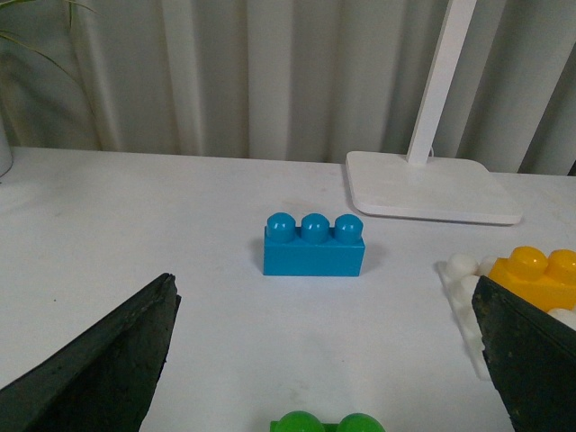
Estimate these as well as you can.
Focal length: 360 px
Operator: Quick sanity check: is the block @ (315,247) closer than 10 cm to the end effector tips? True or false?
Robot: false
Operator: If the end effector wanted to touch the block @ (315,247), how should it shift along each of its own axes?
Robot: right 1.5 cm / down 11.8 cm / forward 19.3 cm
